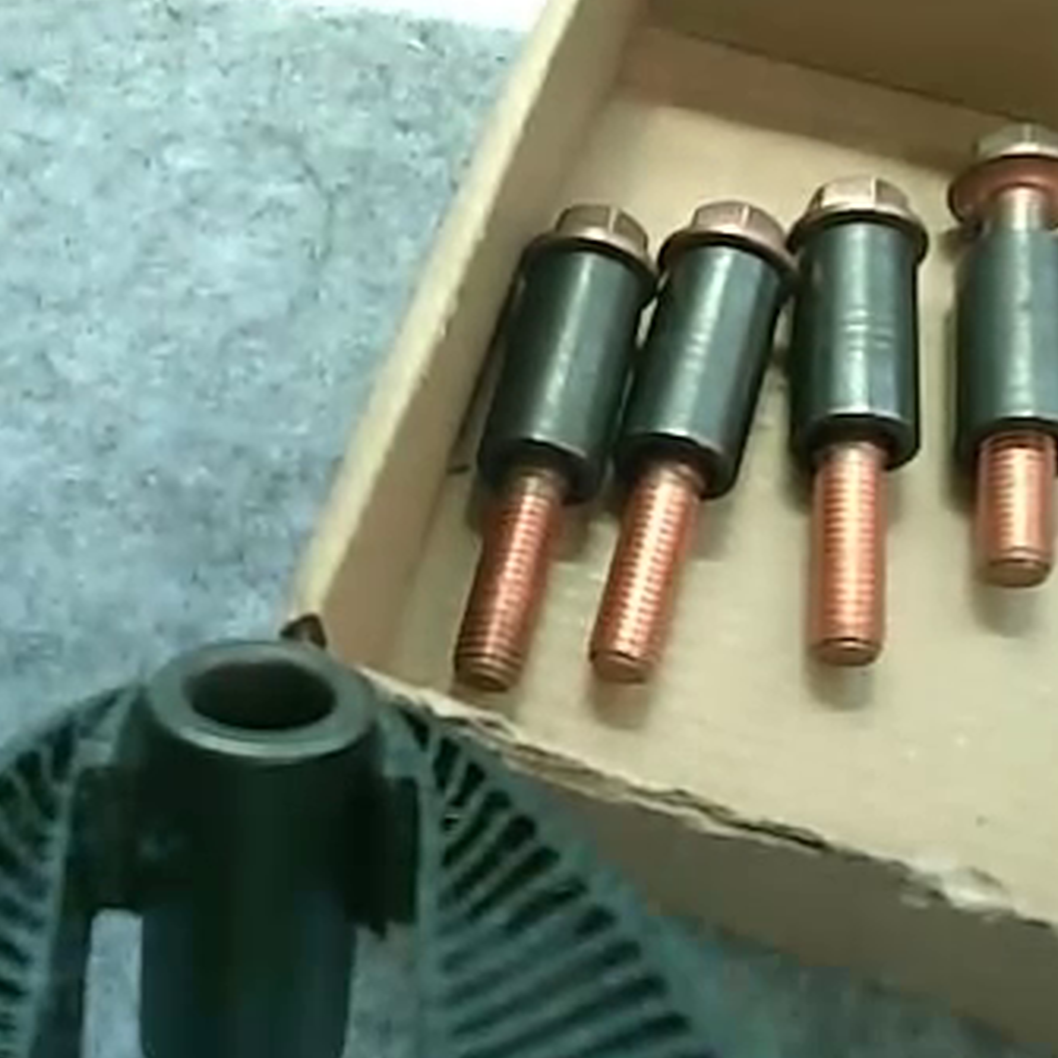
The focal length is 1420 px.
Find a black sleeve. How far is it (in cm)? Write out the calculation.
Position in the image: (241, 870)
Opposite edges: (126, 888), (393, 858)
Span in the image = √((393 - 126)² + (888 - 858)²) = 269 px
Real span ≈ 2.2 cm
Distance from the camera = focal length × real span / span in the image = 1420 × 2.2 / 269 = 11.6 cm
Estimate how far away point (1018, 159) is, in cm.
21.6
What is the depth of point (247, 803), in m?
0.110
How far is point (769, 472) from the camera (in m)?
0.209
